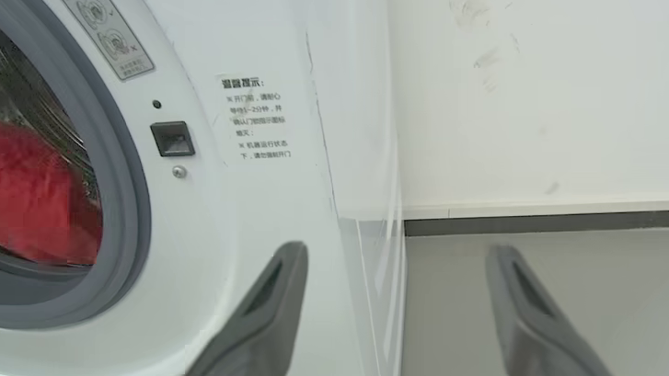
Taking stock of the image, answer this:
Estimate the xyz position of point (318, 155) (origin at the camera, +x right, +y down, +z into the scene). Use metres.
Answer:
(-0.009, -0.019, 0.268)

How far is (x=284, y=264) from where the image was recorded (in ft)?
0.332

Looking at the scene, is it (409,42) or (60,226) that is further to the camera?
(409,42)

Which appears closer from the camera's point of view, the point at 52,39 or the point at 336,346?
the point at 52,39

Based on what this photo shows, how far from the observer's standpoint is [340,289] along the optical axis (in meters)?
0.316

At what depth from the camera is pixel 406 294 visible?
0.830 meters

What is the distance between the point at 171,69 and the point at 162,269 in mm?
161

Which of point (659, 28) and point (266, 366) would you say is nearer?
point (266, 366)

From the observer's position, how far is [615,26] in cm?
72.7

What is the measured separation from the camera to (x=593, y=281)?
2.555 ft

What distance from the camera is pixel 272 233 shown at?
0.298m

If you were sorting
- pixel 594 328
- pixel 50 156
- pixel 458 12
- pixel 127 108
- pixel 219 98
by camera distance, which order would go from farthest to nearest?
pixel 458 12
pixel 594 328
pixel 50 156
pixel 127 108
pixel 219 98

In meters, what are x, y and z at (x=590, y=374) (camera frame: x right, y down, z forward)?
(0.042, 0.031, 0.068)

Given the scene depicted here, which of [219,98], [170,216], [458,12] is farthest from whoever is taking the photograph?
[458,12]

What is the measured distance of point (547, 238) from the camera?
3.001 feet

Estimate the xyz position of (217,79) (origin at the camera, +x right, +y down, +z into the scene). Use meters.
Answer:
(-0.061, -0.057, 0.254)

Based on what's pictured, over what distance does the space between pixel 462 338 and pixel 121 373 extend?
1.671 feet

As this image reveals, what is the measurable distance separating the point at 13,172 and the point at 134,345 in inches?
6.77

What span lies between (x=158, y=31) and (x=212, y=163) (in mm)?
80

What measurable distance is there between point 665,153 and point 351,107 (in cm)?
76.5

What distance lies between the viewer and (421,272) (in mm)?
893

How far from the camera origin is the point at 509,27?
0.768 m

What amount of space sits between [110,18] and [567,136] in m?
0.794
